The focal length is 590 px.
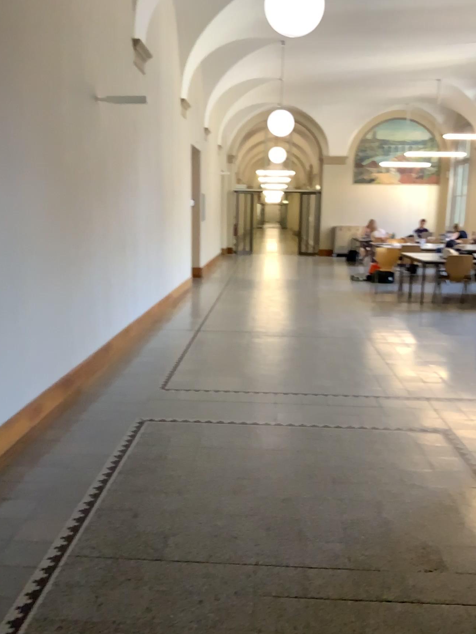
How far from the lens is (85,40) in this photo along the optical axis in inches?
186

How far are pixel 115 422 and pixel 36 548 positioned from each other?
1520 mm

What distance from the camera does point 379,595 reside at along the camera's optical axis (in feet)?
7.54

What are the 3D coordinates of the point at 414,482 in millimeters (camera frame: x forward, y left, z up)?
(3237, -968, -908)

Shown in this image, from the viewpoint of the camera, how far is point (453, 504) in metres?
2.99

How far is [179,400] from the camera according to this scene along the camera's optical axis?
4.53 metres

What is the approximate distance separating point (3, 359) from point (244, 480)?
1522 mm

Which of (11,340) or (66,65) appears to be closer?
(11,340)

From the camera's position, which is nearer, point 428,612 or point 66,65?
point 428,612

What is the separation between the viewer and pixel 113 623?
83.5 inches

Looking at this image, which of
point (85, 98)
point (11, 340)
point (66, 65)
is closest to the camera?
point (11, 340)

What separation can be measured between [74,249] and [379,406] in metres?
2.63

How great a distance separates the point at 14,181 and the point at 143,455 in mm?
1783

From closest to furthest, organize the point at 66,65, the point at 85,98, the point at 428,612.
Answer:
the point at 428,612 < the point at 66,65 < the point at 85,98

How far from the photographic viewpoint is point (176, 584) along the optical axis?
2344 mm

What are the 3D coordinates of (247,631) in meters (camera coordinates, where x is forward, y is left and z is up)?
(2.09, -0.03, -1.11)

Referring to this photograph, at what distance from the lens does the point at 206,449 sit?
364 centimetres

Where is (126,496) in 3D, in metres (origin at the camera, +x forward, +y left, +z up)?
(3.03, 0.57, -0.92)

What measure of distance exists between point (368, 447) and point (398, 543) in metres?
1.09

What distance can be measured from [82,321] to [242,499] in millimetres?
2412

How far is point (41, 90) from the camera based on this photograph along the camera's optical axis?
3.86 m

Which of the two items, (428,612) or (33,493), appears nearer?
(428,612)

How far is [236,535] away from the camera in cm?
270
